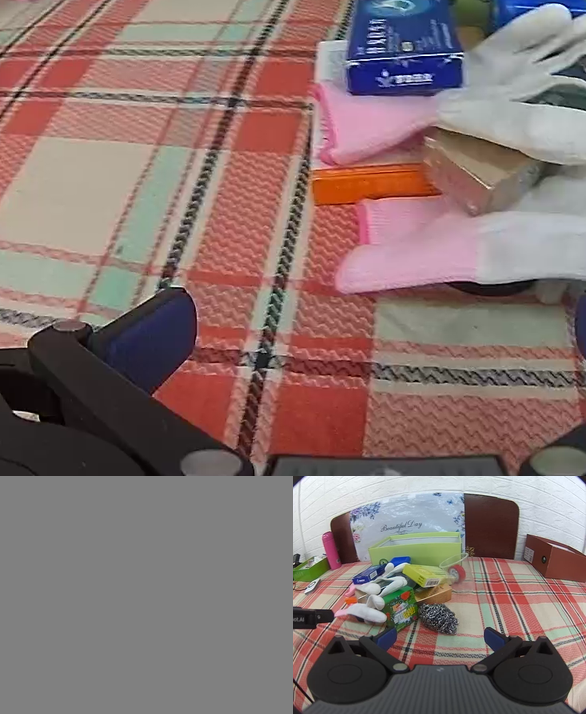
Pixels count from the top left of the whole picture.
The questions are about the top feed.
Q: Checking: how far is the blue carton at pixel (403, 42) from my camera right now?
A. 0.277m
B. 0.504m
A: A. 0.277m
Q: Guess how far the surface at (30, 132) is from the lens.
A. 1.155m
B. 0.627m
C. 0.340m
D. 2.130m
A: C. 0.340m
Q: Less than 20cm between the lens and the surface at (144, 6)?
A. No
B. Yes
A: A. No
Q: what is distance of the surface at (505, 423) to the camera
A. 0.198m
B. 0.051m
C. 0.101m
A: A. 0.198m
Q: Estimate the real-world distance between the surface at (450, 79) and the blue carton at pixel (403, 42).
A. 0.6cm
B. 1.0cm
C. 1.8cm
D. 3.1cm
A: D. 3.1cm
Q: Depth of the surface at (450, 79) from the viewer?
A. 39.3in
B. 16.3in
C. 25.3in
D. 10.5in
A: D. 10.5in
